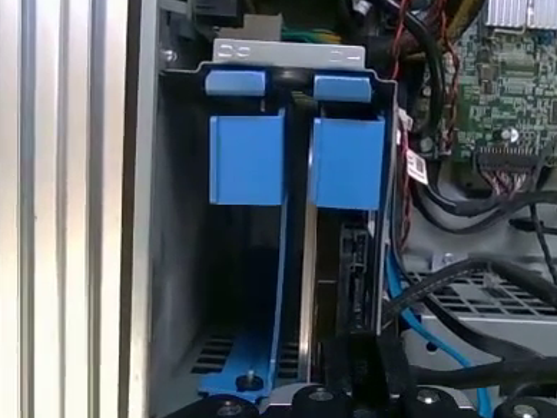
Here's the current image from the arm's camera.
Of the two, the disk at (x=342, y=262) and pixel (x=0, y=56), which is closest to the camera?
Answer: disk at (x=342, y=262)
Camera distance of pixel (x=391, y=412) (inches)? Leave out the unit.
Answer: 4.4
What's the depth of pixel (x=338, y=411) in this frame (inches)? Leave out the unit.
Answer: 4.0
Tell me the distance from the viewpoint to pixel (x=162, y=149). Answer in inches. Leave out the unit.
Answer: 6.5
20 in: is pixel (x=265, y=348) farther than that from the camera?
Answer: no
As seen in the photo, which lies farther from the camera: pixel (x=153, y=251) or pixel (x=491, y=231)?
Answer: pixel (x=491, y=231)
